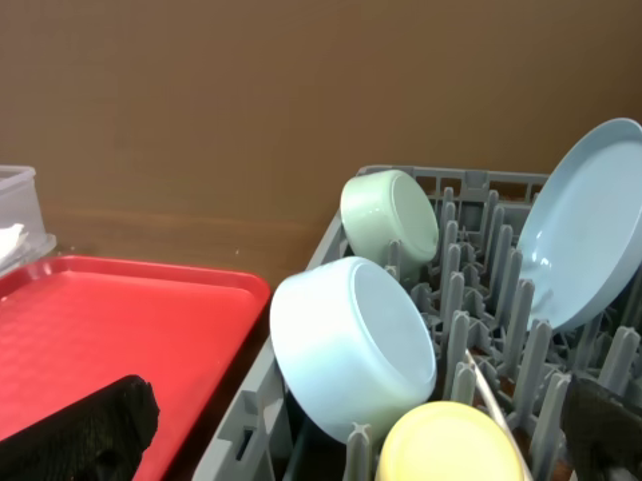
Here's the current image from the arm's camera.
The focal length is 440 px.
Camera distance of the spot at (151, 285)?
50.7 cm.

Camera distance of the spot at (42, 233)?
59.6 cm.

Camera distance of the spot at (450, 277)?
39.0 cm.

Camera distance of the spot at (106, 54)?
61.2 cm.

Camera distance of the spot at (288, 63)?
56.3 cm.

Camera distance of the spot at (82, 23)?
60.2 cm.

